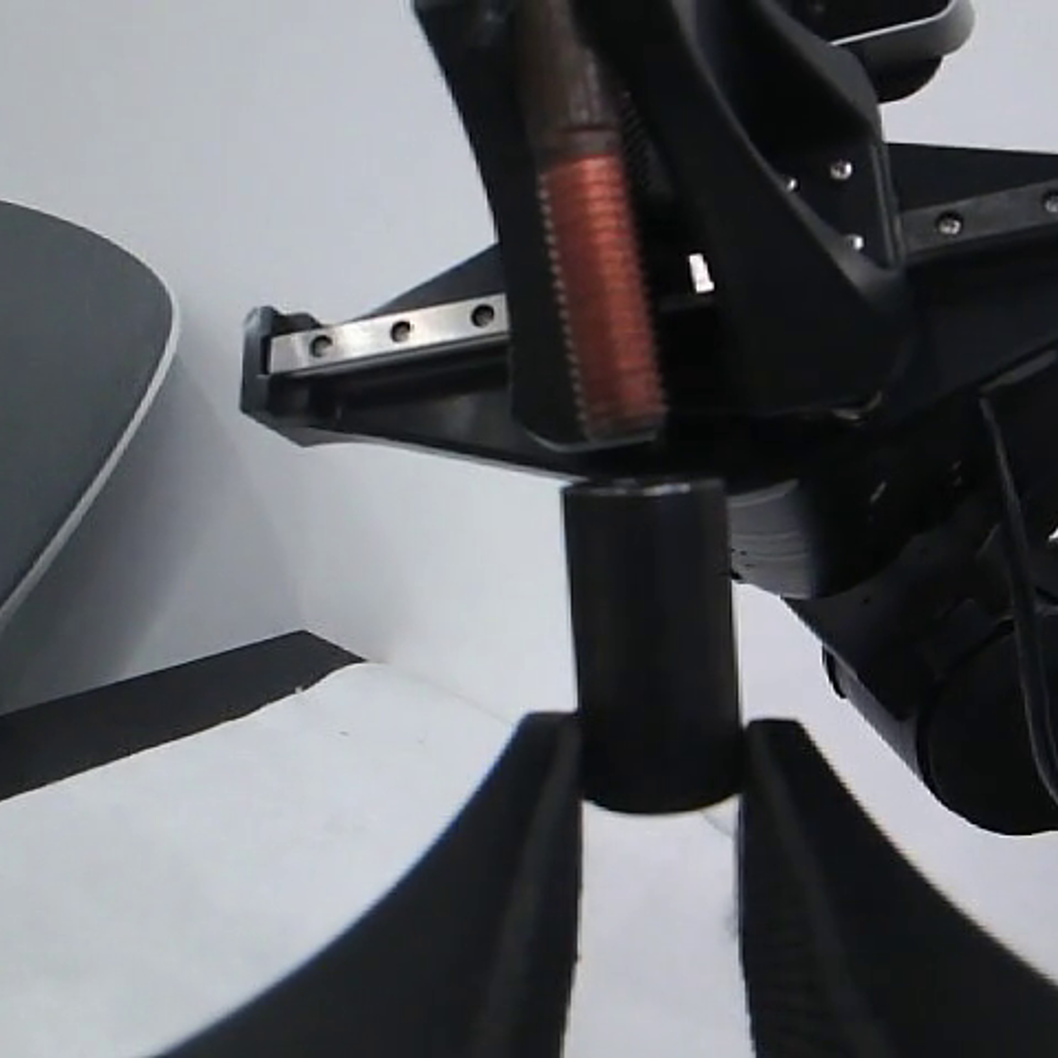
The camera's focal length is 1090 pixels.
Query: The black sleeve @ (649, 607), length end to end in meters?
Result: 0.033
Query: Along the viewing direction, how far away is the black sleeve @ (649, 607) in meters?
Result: 0.110
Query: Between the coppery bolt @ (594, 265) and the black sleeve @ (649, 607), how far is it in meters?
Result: 0.036
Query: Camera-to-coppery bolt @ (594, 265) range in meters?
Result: 0.115
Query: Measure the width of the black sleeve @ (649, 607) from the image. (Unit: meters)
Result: 0.017
